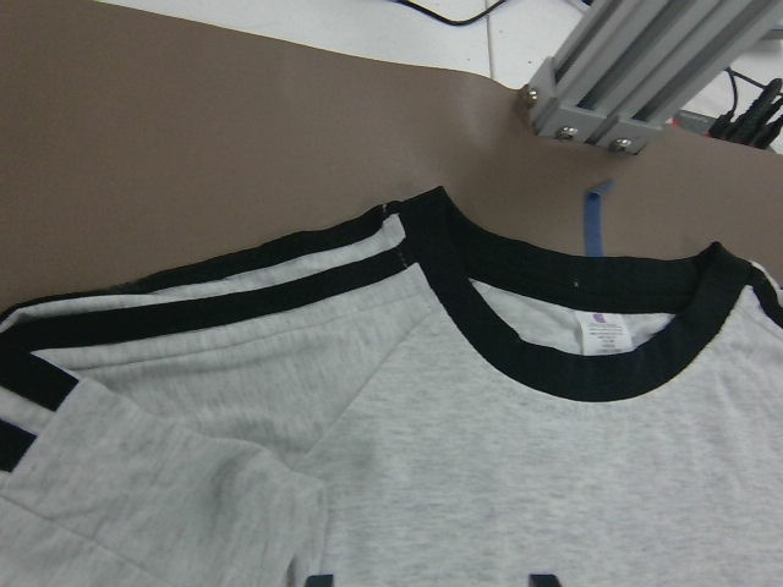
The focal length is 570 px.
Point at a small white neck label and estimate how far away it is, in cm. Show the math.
Location: (604, 330)
Edges: (602, 313), (605, 354)
Size in pixels = √((605 - 602)² + (354 - 313)²) = 41 px
Real size ≈ 2.0 cm
Distance = focal length × real size / size in pixels = 570 × 2.0 / 41 = 27.8 cm
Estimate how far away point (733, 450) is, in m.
0.262
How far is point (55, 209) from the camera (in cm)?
21.6
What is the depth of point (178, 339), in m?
0.208
